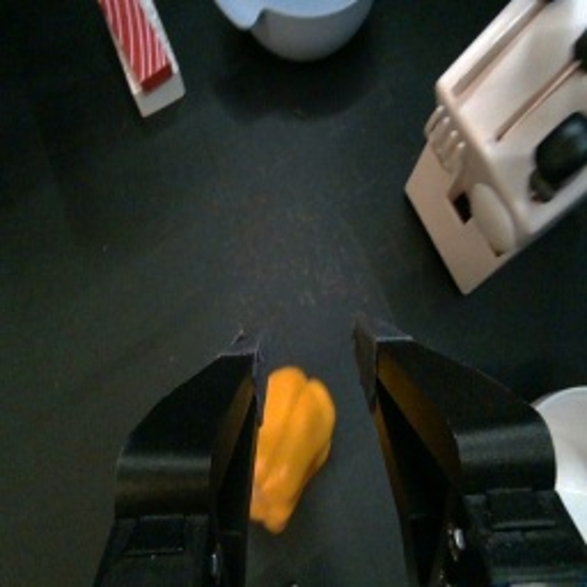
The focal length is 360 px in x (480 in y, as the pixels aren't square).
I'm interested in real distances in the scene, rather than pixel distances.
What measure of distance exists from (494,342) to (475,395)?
0.172 meters

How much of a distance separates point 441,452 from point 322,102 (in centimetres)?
24.0

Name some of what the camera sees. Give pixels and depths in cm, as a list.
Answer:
- black table [138, 276]: 23.6 cm

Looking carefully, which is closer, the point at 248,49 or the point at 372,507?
the point at 372,507

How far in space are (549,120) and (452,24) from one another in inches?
7.78

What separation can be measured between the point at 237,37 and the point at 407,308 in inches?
8.24

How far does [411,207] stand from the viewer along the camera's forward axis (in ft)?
0.832

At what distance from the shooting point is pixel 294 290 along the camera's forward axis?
23.7 cm

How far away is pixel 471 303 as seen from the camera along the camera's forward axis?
237 millimetres

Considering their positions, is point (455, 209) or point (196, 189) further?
point (196, 189)

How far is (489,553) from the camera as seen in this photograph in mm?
63

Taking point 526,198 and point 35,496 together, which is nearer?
point 526,198

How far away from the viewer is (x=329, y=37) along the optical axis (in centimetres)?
23.8

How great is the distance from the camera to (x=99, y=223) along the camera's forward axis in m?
0.245

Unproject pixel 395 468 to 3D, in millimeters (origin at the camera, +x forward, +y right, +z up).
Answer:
(109, 31, -40)

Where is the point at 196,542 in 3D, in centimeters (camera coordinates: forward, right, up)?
(6.7, -1.9, -3.5)

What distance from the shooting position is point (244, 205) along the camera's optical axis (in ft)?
0.825

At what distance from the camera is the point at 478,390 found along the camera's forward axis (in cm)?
8.4
